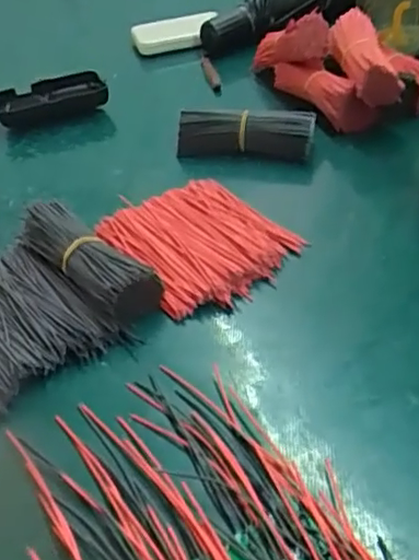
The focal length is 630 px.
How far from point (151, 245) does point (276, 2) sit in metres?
0.406

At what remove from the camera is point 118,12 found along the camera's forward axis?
101.9cm

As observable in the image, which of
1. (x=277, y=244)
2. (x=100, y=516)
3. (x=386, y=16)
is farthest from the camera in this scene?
(x=386, y=16)

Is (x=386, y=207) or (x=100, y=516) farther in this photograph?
(x=386, y=207)

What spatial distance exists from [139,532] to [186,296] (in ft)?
0.509

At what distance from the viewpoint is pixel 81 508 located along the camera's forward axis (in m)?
0.300

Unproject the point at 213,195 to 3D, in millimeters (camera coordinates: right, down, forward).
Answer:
(3, -65, 484)

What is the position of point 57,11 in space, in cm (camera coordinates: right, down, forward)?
(-25.8, -45.6, 108.0)

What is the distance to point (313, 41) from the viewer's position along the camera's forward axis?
1.893 feet

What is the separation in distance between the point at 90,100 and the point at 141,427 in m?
0.398

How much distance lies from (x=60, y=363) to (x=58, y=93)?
0.366 metres

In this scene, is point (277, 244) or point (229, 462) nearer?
point (229, 462)

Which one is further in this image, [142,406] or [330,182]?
[330,182]

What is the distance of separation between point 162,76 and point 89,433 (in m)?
0.526

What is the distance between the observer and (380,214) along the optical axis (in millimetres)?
475

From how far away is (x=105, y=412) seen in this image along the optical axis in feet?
1.131

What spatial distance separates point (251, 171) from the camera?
0.536 meters

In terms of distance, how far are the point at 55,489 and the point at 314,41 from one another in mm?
450

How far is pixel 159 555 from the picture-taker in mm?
274

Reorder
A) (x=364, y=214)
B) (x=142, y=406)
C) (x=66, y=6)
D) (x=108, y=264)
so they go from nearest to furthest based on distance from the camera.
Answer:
1. (x=142, y=406)
2. (x=108, y=264)
3. (x=364, y=214)
4. (x=66, y=6)

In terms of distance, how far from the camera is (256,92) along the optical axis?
64.8 centimetres

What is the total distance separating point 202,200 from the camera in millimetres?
480

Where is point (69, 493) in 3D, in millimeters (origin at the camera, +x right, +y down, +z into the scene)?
(-68, 104, 306)
